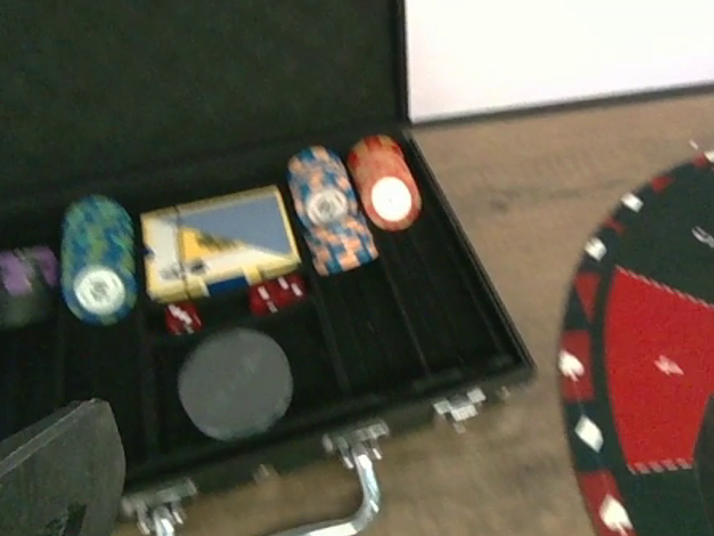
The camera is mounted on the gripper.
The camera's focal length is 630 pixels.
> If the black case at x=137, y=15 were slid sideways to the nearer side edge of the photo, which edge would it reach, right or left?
Left
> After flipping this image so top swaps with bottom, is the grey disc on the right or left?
Left
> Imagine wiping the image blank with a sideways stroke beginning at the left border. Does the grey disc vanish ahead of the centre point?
Yes
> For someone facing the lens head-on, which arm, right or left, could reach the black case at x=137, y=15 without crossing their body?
Right
